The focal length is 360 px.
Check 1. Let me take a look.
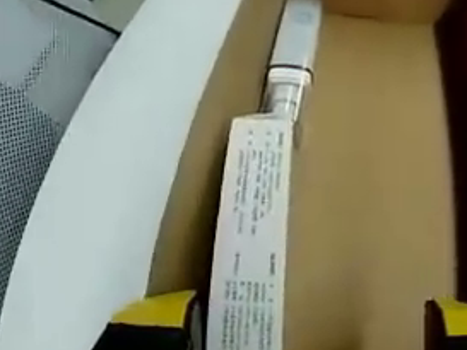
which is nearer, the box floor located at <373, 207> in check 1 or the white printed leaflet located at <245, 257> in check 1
Between the box floor located at <373, 207> in check 1 and the white printed leaflet located at <245, 257> in check 1, the one more in the foreground is the white printed leaflet.
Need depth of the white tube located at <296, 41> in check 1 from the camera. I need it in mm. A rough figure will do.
Looking through the camera, the white tube located at <296, 41> in check 1 is about 223 mm away.
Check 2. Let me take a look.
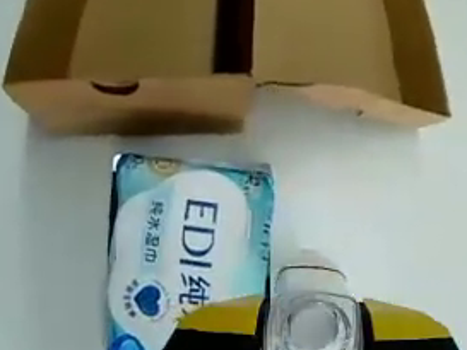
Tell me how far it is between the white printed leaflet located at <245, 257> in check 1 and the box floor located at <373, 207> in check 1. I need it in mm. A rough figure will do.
The white printed leaflet located at <245, 257> in check 1 and the box floor located at <373, 207> in check 1 sit about 98 mm from each other.
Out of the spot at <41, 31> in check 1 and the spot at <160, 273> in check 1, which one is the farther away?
Of the spot at <41, 31> in check 1 and the spot at <160, 273> in check 1, the more distant from the viewpoint is the spot at <41, 31> in check 1.
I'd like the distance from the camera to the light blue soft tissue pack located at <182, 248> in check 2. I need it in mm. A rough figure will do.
From where the picture was taken, the light blue soft tissue pack located at <182, 248> in check 2 is about 189 mm away.
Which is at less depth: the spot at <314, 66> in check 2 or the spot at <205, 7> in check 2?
Between the spot at <314, 66> in check 2 and the spot at <205, 7> in check 2, the one that comes first in depth is the spot at <314, 66> in check 2.
